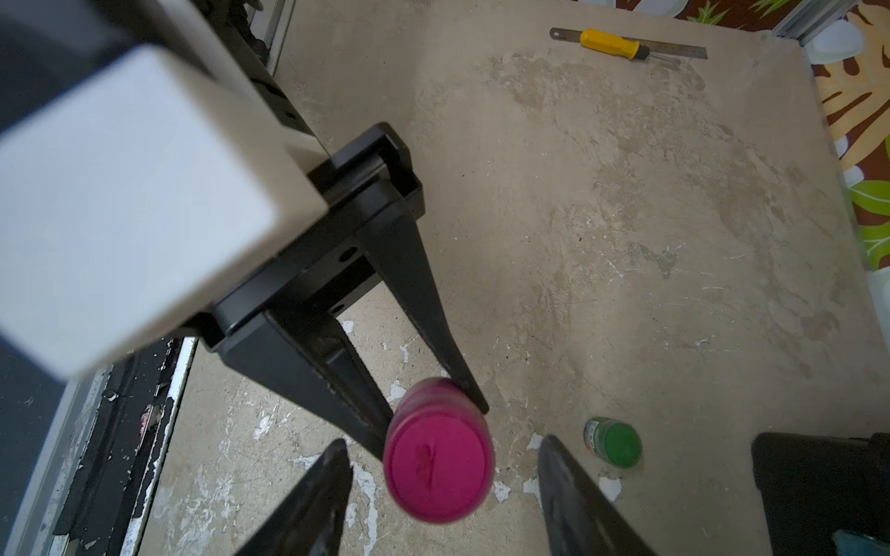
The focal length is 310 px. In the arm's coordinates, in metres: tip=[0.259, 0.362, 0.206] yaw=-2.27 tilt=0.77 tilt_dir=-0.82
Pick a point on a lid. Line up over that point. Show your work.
Lid: pixel (439, 464)
Going straight down, the gripper lands at: (445, 455)
Gap right in the image ≈ -0.002 m
Gap up in the image ≈ -0.002 m
Image right, in the arm's axes = (cos(yaw), sin(yaw)) = (cos(-2.27), sin(-2.27)) = (-0.644, -0.765)
Image up, in the arm's axes = (-sin(yaw), cos(yaw)) = (0.765, -0.644)
Move = gap right × image right + gap up × image up = -0.002 × (-0.644, -0.765) + (-0.002) × (0.765, -0.644) = (0.000, 0.003) m
New position = tip + move = (0.259, 0.362) + (0.000, 0.003) = (0.259, 0.365) m
Distance to move = √(0.000² + 0.003²) = 0.003 m
Lined up before the move (within 0.02 m)? 0.003 < 0.02, so yes
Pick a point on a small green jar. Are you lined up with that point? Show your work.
Small green jar: pixel (614, 441)
Going straight down, the gripper lands at: (445, 455)
Gap right in the image ≈ 0.160 m
Gap up in the image ≈ -0.022 m (measured parallel to the ground, though from here the point appears above the landing spot)
Image right, in the arm's axes = (cos(yaw), sin(yaw)) = (cos(-2.27), sin(-2.27)) = (-0.644, -0.765)
Image up, in the arm's axes = (-sin(yaw), cos(yaw)) = (0.765, -0.644)
Move = gap right × image right + gap up × image up = 0.160 × (-0.644, -0.765) + (-0.022) × (0.765, -0.644) = (-0.120, -0.108) m
New position = tip + move = (0.259, 0.362) + (-0.120, -0.108) = (0.139, 0.254) m
Distance to move = √((-0.120)² + (-0.108)²) = 0.161 m
Lined up (within 0.02 m)? 0.161 ≥ 0.02, so no
